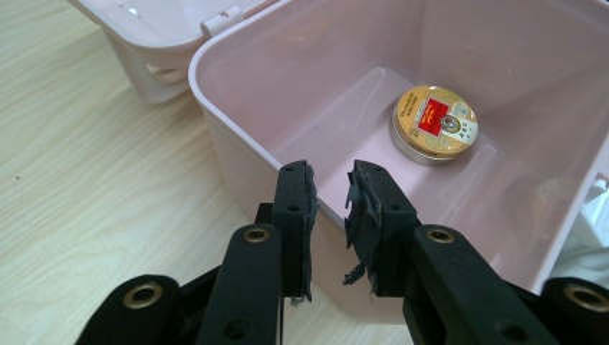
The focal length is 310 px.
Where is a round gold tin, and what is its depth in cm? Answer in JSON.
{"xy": [434, 121], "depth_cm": 25.9}
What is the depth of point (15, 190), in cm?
22.6
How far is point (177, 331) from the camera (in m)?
0.058
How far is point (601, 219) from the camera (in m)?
0.138
